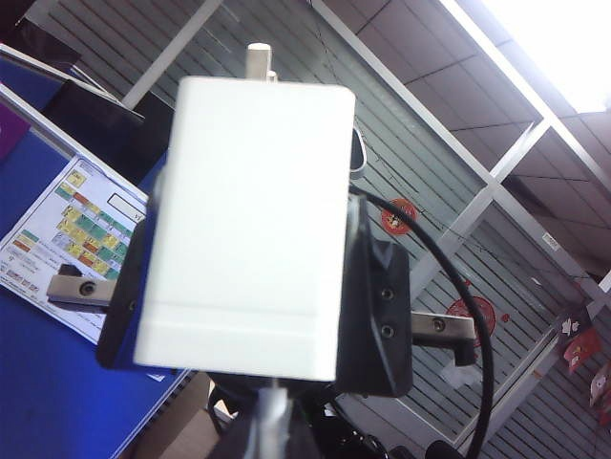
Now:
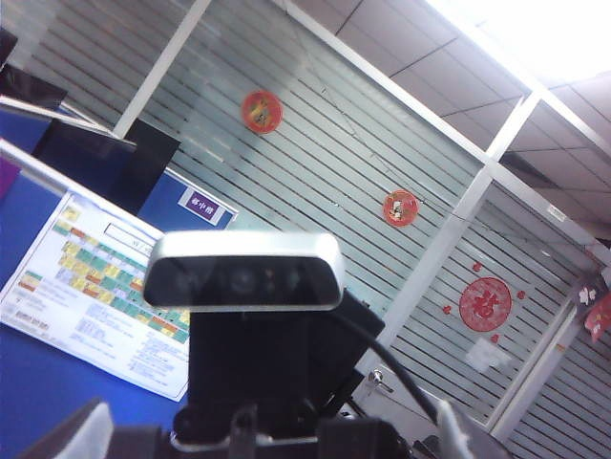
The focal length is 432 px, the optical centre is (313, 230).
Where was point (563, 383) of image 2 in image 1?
[535, 410]
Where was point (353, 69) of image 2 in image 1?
[370, 72]
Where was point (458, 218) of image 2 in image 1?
[454, 234]
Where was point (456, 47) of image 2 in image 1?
[473, 64]
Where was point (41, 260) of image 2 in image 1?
[40, 221]
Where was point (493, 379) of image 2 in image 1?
[466, 397]
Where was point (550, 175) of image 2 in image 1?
[547, 203]
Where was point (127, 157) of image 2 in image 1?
[134, 129]
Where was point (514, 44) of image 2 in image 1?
[531, 69]
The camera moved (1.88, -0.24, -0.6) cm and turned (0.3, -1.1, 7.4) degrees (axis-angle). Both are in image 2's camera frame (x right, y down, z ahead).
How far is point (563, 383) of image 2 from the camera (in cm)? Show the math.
Match in image 1: (535, 410)
Lens distortion: small
With the camera's turn undone = (535, 410) rotated by (-0.3, 1.1, -7.4) degrees = (568, 384)
Disparity in x = 568 - 563 = 5 px, too small to triangulate
Depth ≈ 221.5 cm
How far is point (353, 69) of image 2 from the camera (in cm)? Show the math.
Match in image 1: (370, 72)
Lens distortion: small
With the camera's turn undone = (370, 72) rotated by (-0.3, 1.1, -7.4) degrees = (358, 68)
Disparity in x = 358 - 353 = 5 px, too small to triangulate
Depth ≈ 186.3 cm
